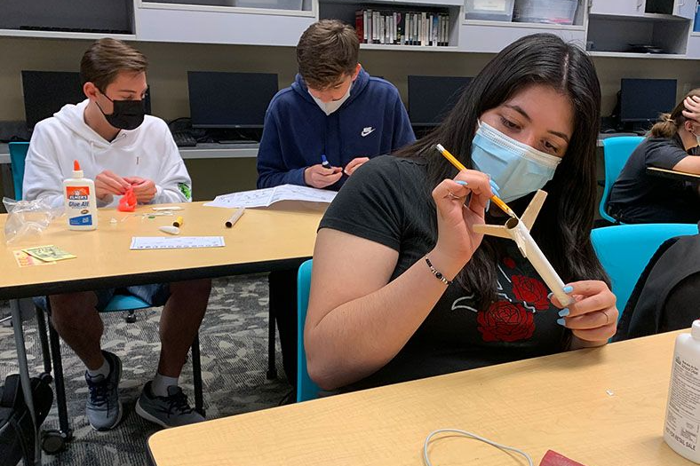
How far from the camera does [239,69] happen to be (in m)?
3.89

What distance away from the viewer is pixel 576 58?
106cm

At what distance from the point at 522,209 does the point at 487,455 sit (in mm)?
626

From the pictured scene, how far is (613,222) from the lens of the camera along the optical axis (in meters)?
3.52

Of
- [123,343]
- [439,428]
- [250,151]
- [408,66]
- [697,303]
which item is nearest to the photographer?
[439,428]

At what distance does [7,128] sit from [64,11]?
0.75 m

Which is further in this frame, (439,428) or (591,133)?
(591,133)

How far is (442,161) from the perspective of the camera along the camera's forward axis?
1076 millimetres

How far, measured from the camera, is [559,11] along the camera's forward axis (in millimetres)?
4277

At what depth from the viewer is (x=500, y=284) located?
105 cm

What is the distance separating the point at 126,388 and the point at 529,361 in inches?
71.3

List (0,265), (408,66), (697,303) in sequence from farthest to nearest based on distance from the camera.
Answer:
(408,66) > (0,265) > (697,303)

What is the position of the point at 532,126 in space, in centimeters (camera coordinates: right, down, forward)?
(32, -19, 105)

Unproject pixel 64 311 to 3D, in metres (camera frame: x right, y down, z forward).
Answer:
(-0.90, 0.25, 1.90)

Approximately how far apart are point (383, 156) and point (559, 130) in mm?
313

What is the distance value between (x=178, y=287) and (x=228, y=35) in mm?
1924

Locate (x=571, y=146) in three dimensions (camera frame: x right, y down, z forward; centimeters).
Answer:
(41, -16, 111)

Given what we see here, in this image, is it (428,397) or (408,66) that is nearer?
(428,397)

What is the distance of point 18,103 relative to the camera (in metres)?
3.51

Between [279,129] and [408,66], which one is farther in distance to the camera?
[408,66]

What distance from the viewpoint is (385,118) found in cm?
241

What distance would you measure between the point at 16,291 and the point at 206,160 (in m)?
2.68

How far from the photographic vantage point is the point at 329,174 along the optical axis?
2.09 metres
